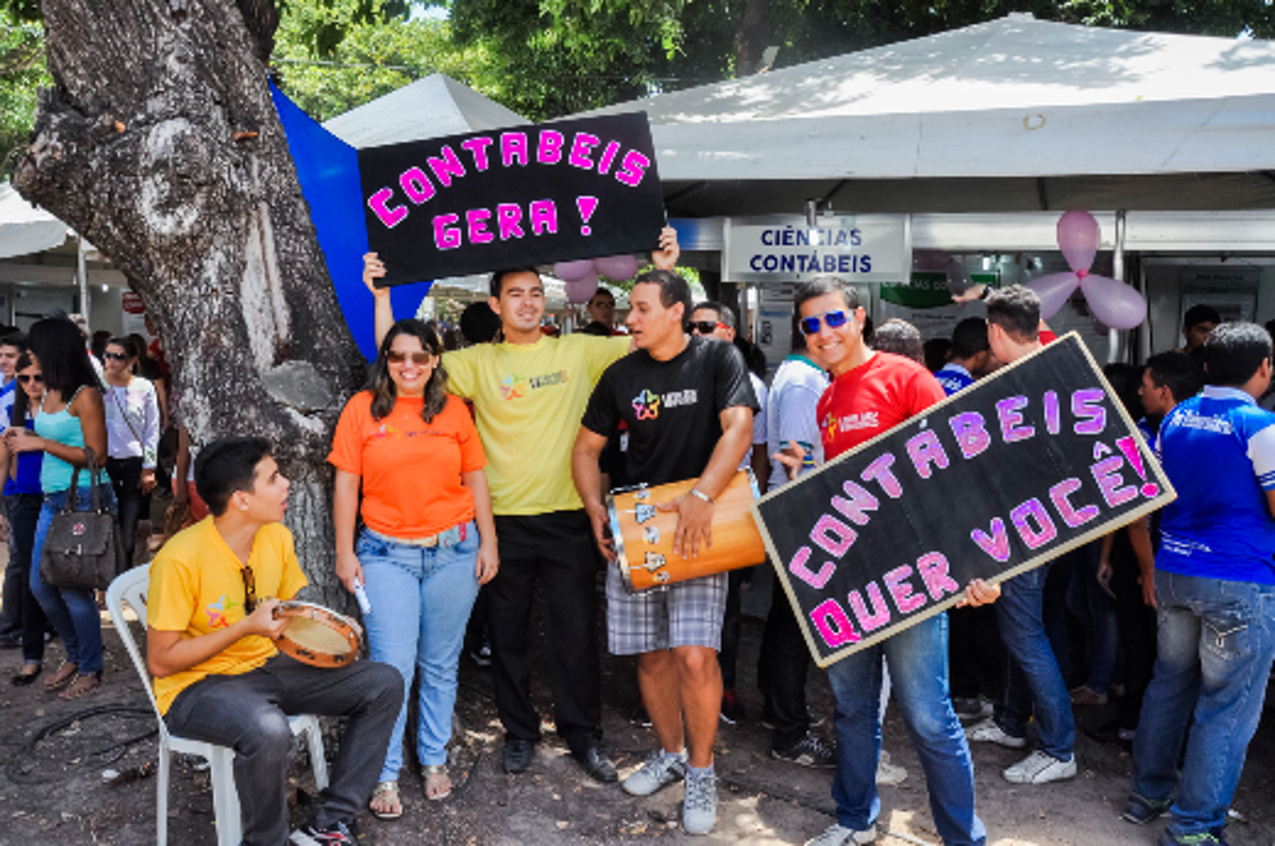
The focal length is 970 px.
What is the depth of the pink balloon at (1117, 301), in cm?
514.5
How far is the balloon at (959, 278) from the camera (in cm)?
651.8
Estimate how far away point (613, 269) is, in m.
6.199
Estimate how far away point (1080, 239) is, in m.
5.023
